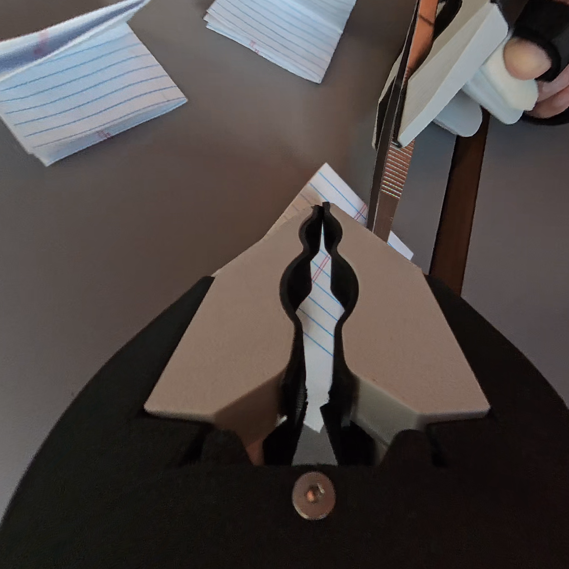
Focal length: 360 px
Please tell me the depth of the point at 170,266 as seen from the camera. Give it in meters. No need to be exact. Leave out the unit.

0.15

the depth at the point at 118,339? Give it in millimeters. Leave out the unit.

144

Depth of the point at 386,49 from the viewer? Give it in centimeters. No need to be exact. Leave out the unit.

20

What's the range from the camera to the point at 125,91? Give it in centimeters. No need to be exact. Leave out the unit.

16

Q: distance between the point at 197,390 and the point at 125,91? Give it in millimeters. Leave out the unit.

143

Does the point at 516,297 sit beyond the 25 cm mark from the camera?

no

